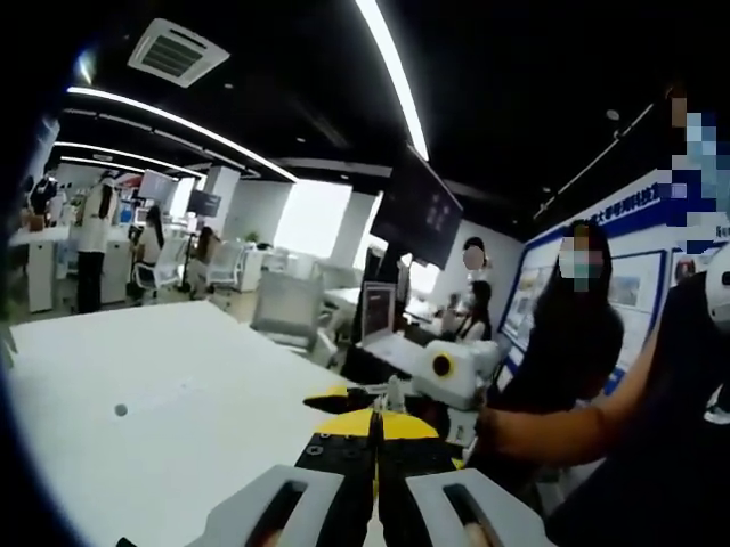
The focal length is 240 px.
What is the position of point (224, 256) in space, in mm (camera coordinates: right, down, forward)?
(-1852, -455, 2477)

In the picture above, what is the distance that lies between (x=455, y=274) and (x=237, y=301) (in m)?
3.582

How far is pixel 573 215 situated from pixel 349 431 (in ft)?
10.003

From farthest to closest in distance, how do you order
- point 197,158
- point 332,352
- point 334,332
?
1. point 197,158
2. point 334,332
3. point 332,352

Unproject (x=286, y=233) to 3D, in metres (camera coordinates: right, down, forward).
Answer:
(-1.976, -1.346, 4.914)

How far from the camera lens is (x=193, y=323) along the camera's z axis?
0.768 metres

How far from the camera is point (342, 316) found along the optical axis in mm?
2247

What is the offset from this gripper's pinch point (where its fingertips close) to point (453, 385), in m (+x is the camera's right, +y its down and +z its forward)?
(0.081, 0.043, 0.103)

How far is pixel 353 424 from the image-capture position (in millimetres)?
88

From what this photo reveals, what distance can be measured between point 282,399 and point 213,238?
9.193ft

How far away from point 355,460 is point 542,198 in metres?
3.887

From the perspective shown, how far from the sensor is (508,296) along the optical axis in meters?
3.826

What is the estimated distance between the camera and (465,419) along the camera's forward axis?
20.7 cm

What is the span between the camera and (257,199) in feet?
16.382

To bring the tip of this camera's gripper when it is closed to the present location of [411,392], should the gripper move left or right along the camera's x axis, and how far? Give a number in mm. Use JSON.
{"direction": "right", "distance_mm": 42}

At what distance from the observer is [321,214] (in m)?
4.786

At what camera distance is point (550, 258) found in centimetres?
244.4

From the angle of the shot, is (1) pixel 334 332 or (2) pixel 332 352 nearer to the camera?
(2) pixel 332 352

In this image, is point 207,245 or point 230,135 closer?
point 207,245

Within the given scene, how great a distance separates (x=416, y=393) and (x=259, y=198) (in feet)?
19.793

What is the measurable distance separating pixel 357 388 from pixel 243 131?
453.5 cm

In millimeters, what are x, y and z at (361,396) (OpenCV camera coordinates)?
(-17, 109, 244)

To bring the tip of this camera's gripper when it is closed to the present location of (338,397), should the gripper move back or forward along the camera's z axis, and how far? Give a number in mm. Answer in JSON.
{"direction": "forward", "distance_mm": 112}

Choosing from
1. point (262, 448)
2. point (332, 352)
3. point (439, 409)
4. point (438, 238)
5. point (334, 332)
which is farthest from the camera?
point (334, 332)

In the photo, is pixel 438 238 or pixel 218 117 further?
pixel 218 117

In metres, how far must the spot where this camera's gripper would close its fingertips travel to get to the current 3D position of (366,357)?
0.782

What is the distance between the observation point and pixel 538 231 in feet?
10.184
